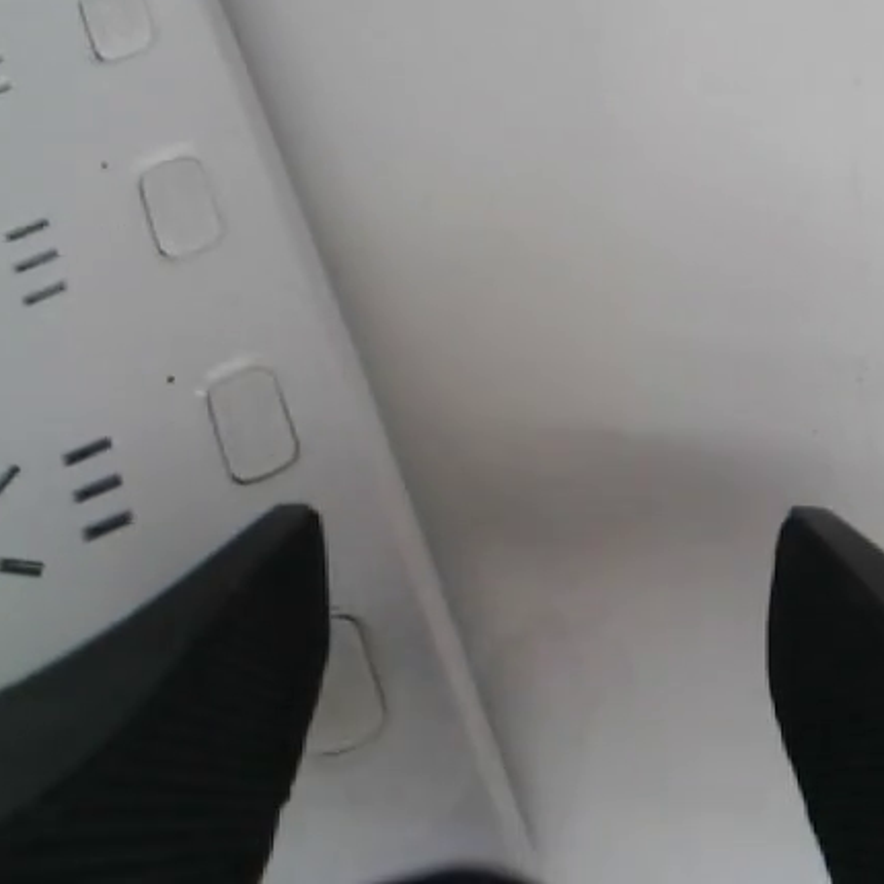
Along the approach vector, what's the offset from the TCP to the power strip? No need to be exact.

2 inches

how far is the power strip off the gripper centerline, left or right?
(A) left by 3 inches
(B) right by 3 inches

(A) left by 3 inches

